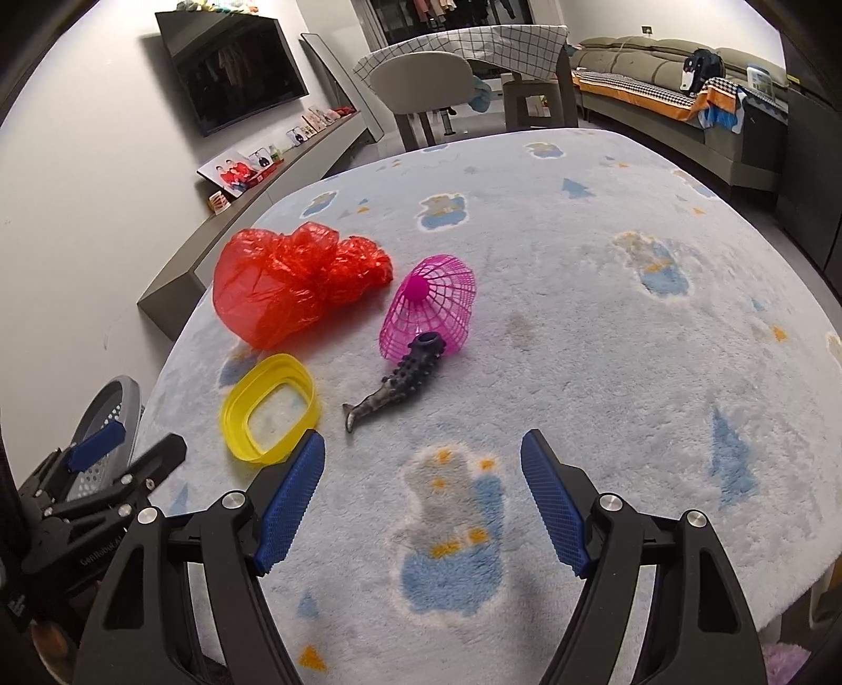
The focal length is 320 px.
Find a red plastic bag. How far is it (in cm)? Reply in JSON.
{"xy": [276, 284], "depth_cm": 22.1}
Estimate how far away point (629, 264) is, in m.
0.203
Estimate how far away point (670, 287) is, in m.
0.179
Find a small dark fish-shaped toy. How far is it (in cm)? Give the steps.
Location: (428, 345)
Endpoints: (346, 428), (442, 338)
Apparent size = sqrt((442 - 346)**2 + (428 - 338)**2) = 132 px
True size ~ 7.5 cm
Distance = focal length * true size / apparent size = 320 * 7.5 / 132 = 18.2 cm
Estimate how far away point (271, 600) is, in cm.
12.4
